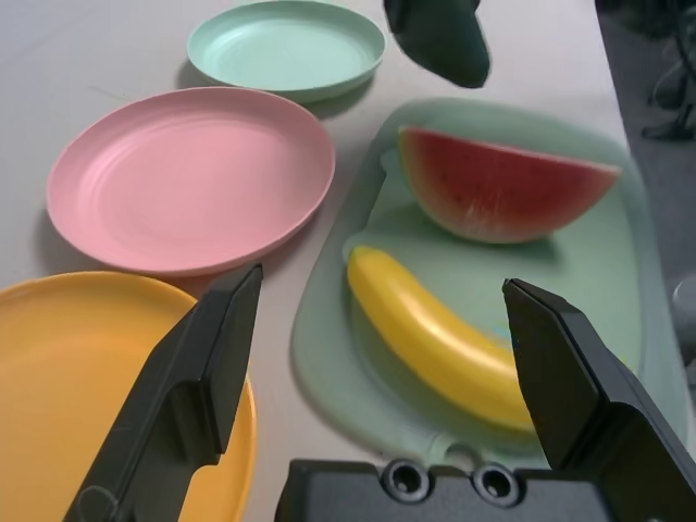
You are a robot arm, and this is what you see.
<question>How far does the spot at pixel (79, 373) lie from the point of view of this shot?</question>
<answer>23.0 cm.</answer>
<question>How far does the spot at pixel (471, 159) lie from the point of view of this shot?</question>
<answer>26.0 cm.</answer>
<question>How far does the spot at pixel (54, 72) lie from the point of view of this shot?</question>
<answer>43.3 cm.</answer>
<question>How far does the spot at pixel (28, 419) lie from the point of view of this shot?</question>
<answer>21.5 cm.</answer>
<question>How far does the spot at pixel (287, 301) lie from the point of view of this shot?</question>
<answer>26.7 cm.</answer>
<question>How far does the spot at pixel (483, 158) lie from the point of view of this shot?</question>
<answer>25.8 cm.</answer>
